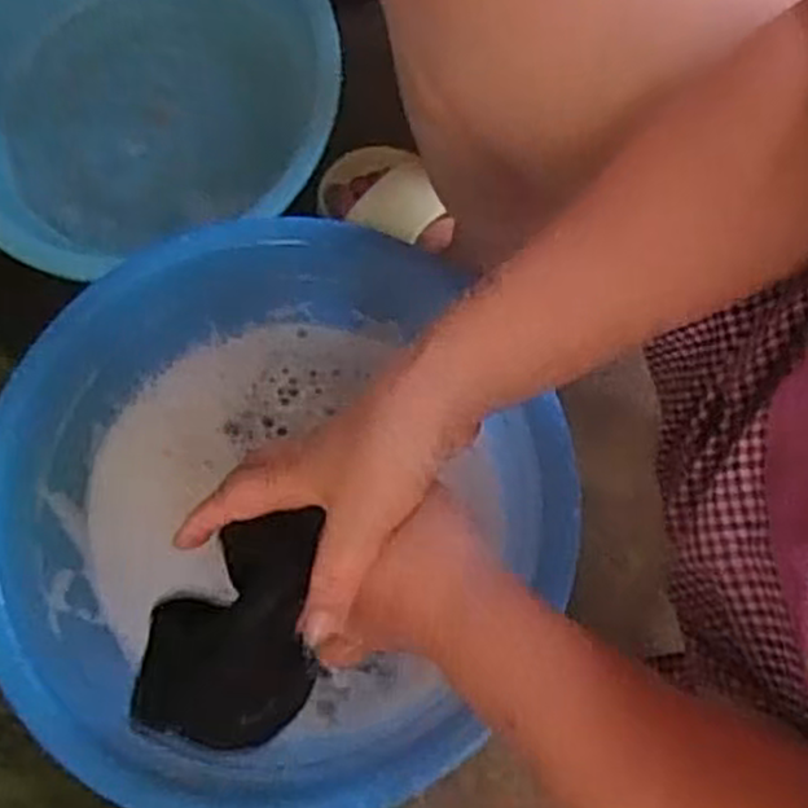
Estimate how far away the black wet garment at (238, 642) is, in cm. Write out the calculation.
Opposite edges: (233, 523), (232, 754)
Physical size ≈ 10.8 cm
Size in the image = √((233 − 232)² + (754 − 523)²) = 231 px
Focal length ≈ 940 px
Distance from the camera = focal length × physical size / size in the image = 940 × 10.8 / 231 = 43.9 cm
